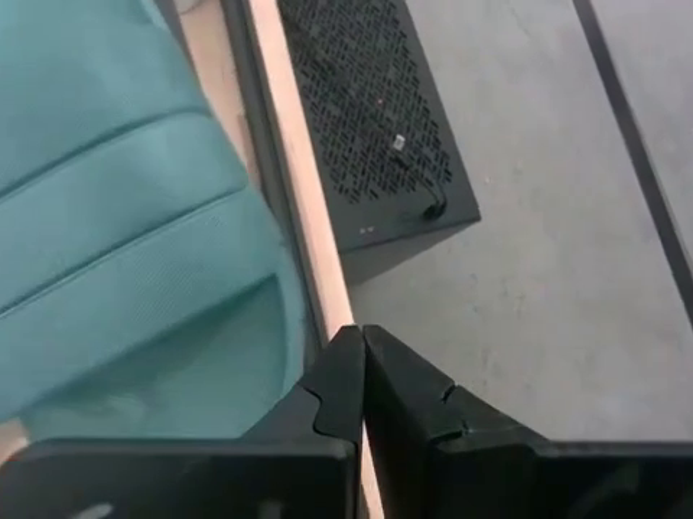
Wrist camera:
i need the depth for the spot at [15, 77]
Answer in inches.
About 4.4 inches.

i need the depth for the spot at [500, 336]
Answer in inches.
About 52.8 inches.

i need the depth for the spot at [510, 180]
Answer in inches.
About 57.4 inches.

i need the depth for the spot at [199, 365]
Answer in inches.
About 5.2 inches.

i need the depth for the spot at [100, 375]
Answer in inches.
About 4.8 inches.

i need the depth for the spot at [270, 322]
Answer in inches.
About 5.2 inches.

